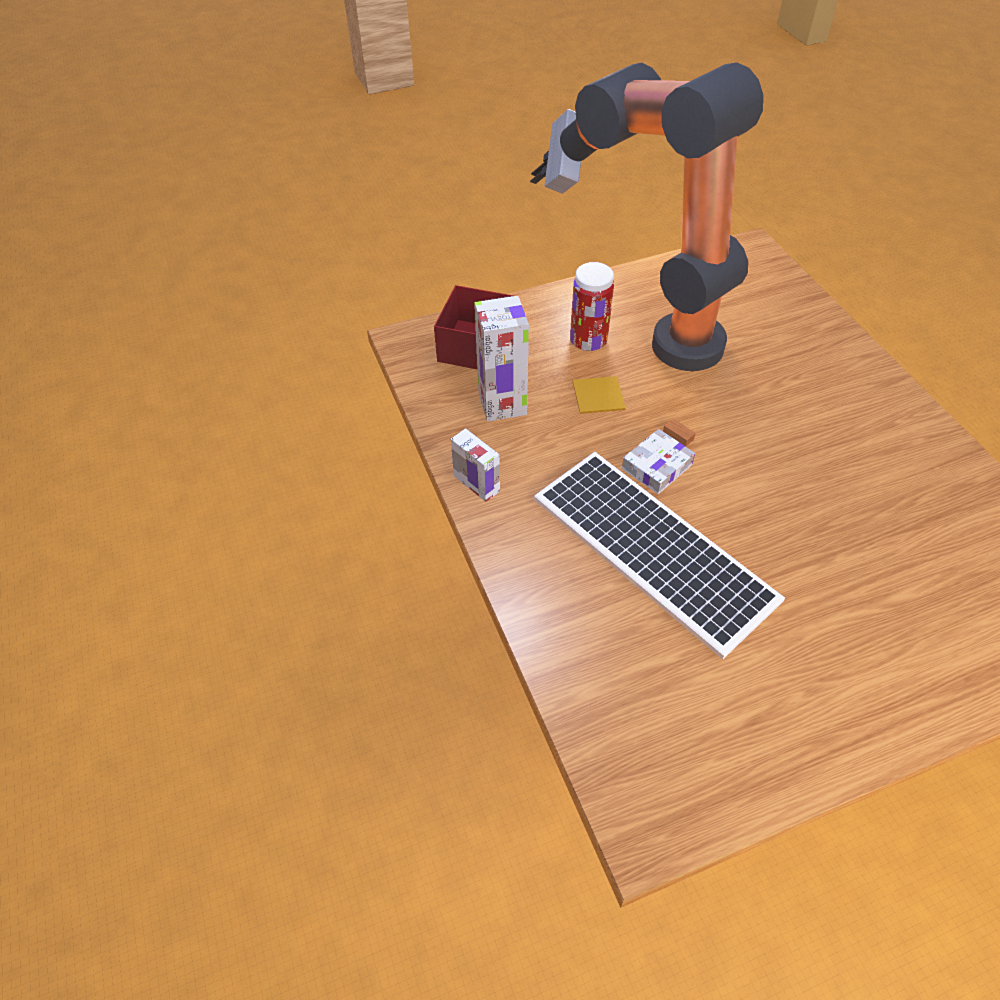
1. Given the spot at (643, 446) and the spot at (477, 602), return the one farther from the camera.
spot at (477, 602)
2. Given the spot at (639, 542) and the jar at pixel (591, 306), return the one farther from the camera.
jar at pixel (591, 306)
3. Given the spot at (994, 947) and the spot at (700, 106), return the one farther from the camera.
spot at (994, 947)
